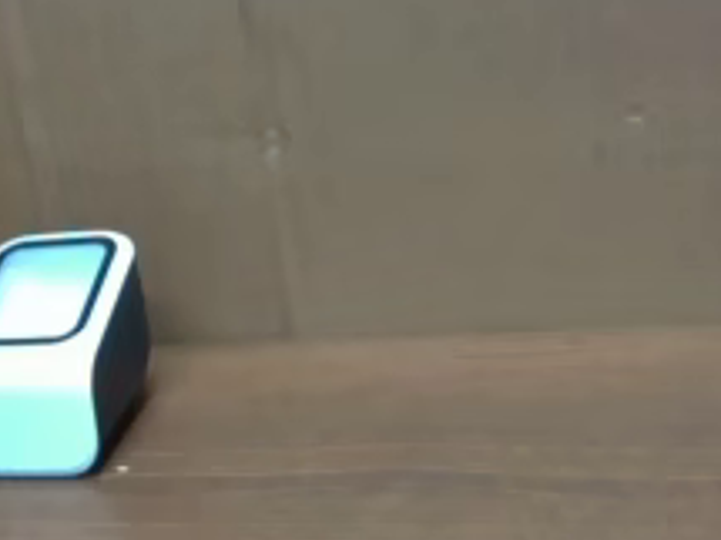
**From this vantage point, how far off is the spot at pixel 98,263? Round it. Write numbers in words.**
Fifty-six centimetres

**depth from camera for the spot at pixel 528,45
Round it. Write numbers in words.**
Fifty-eight centimetres

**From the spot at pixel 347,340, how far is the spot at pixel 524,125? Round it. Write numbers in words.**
Sixteen centimetres

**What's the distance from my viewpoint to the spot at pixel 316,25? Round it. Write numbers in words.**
Fifty-nine centimetres

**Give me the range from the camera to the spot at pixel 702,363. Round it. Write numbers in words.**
Fifty-seven centimetres

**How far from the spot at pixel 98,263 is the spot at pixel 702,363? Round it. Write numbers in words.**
Thirty-one centimetres

